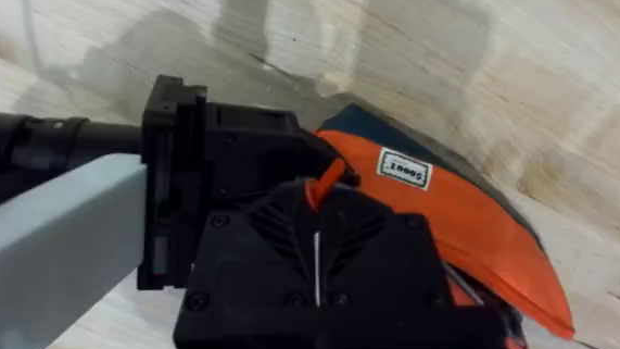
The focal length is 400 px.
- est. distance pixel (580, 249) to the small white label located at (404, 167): 21cm
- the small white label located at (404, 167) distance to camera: 23cm
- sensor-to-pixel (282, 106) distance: 30cm
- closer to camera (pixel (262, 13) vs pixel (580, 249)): pixel (262, 13)
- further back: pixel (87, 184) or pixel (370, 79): pixel (370, 79)
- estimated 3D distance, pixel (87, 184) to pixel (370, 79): 20cm
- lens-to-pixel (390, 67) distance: 28cm
